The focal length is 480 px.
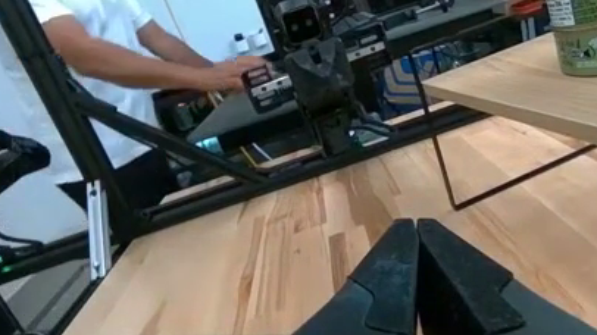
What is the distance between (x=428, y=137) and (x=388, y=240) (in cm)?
70.1

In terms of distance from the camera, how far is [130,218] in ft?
2.639

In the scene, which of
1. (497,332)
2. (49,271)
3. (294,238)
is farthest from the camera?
(49,271)

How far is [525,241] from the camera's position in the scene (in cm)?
40.7

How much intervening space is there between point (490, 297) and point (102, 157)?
2.506 ft

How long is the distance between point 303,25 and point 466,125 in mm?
329

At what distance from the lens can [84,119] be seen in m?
0.734

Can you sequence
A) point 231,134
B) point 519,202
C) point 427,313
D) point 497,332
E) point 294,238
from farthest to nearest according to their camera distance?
1. point 231,134
2. point 294,238
3. point 519,202
4. point 427,313
5. point 497,332

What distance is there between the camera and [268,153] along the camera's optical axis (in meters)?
1.045

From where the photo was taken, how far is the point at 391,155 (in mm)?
748

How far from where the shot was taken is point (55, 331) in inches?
23.49

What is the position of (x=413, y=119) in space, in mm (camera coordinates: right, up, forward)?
(210, 87, 841)

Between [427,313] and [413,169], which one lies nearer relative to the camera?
[427,313]

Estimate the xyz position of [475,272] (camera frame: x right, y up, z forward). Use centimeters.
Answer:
(2.9, -1.7, 7.4)

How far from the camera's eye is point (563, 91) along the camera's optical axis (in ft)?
0.955

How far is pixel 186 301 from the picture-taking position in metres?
0.547

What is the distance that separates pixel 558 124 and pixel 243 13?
2.445 meters

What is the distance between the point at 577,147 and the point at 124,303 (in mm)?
574

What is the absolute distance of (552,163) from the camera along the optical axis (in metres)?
0.520

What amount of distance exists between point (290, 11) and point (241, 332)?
1.210ft

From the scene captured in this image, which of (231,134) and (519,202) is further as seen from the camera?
(231,134)

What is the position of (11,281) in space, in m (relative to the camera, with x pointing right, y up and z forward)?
(-0.445, -0.179, 0.830)
